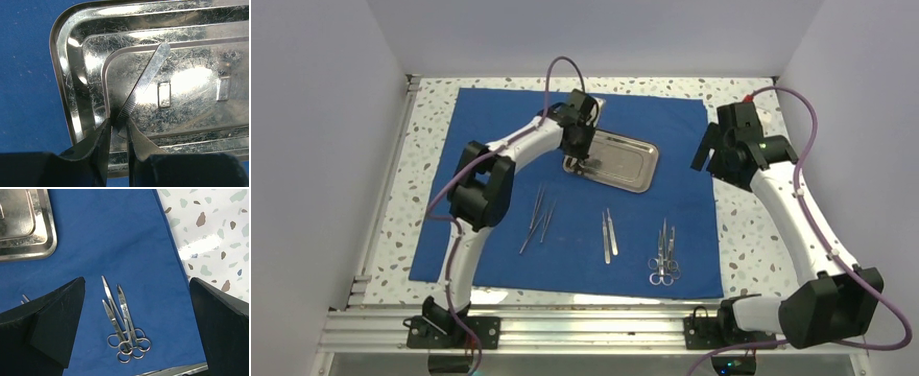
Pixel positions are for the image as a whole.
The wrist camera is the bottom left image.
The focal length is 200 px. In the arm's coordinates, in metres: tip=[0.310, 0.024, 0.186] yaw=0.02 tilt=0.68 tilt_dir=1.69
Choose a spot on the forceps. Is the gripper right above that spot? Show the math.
Forceps: at (122, 321)
Going straight down, the gripper lands at: (146, 249)
Gap right in the image: about -0.044 m
Gap up in the image: about -0.131 m
Image right, in the arm's axes = (cos(yaw), sin(yaw)) = (cos(0.02), sin(0.02)) = (1.000, 0.020)
Image up, in the arm's axes = (-sin(yaw), cos(yaw)) = (-0.020, 1.000)
Move = gap right * image right + gap up * image up = -0.044 * (1.000, 0.020) + (-0.131) * (-0.020, 1.000) = (-0.041, -0.132) m
Target = tip + move = (0.310, 0.024) + (-0.041, -0.132) = (0.269, -0.108) m
Length of the move = sqrt((-0.041)^2 + (-0.132)^2) = 0.138 m
Lined up (within 0.02 m)? 0.138 >= 0.02, so no
